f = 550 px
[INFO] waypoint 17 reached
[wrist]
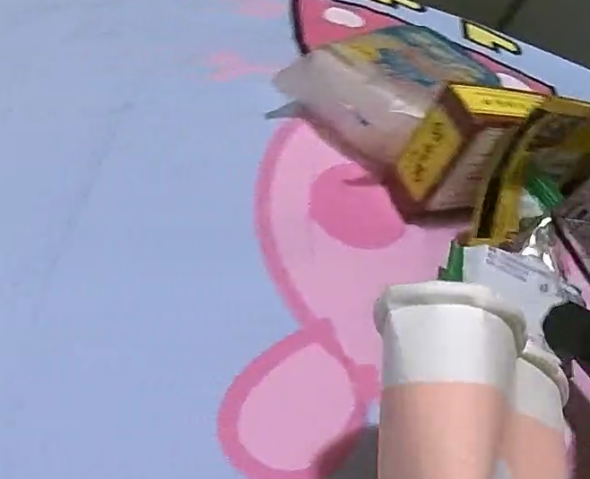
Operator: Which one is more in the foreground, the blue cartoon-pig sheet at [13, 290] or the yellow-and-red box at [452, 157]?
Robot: The blue cartoon-pig sheet sits closer.
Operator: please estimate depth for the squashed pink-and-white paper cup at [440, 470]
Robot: 82 mm.
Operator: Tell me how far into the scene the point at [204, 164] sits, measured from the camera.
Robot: 220 mm or so.
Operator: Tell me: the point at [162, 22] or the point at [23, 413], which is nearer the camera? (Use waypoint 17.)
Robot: The point at [23, 413], it seems.
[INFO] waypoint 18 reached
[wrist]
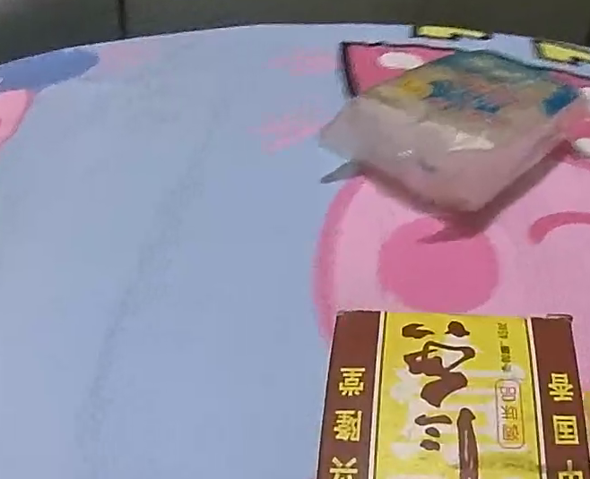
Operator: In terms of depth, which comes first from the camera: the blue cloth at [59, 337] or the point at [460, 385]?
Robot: It looks like the point at [460, 385] is nearer.
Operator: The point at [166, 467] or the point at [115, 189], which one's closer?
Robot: The point at [166, 467], it seems.
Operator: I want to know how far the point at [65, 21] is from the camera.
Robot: 512 mm, roughly.
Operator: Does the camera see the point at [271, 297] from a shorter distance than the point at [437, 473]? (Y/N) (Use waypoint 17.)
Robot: N.
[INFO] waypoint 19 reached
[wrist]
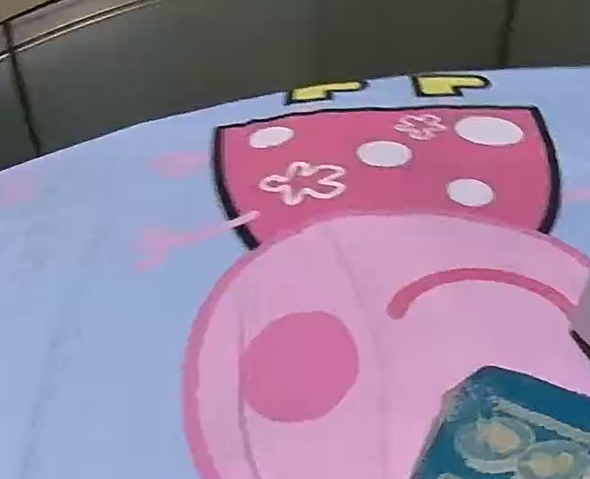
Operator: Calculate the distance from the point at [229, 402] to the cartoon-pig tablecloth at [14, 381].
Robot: Best guess: 103 mm.
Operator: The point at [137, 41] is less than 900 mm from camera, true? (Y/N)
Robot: Y.
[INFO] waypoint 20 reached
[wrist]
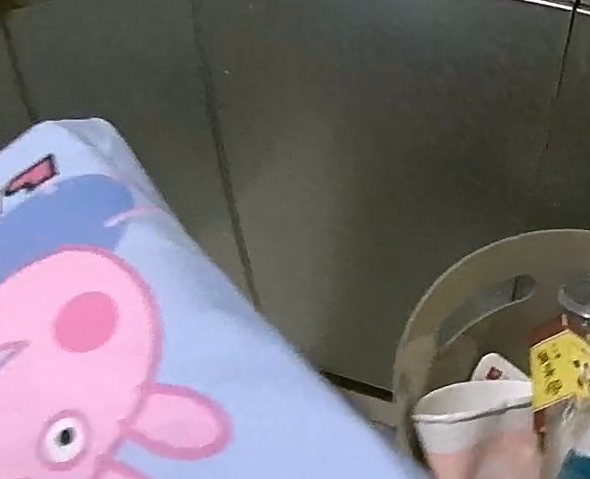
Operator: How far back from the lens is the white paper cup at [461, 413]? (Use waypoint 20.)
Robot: Somewhere near 224 mm.
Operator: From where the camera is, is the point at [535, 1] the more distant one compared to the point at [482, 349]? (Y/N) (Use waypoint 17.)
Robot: Y.
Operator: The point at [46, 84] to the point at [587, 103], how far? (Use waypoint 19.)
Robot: About 517 mm, straight-line.
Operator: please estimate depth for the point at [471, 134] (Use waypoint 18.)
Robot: 188 mm or so.
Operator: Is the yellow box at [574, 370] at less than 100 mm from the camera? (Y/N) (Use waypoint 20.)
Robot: N.
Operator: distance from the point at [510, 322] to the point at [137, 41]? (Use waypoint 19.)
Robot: The distance is about 533 mm.
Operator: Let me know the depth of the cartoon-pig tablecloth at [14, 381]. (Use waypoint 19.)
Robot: About 211 mm from the camera.
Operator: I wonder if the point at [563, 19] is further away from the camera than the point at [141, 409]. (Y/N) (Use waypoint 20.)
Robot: Y.
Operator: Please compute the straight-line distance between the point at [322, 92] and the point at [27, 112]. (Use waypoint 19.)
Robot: It's about 361 mm.
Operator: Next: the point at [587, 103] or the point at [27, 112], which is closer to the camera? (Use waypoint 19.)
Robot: The nearer one is the point at [587, 103].
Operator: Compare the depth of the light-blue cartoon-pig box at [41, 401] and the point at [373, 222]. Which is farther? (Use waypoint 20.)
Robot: The point at [373, 222] is the more distant one.
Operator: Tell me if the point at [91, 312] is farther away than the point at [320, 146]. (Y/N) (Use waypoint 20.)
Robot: N.
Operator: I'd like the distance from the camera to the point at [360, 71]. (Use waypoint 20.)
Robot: The depth is 510 mm.
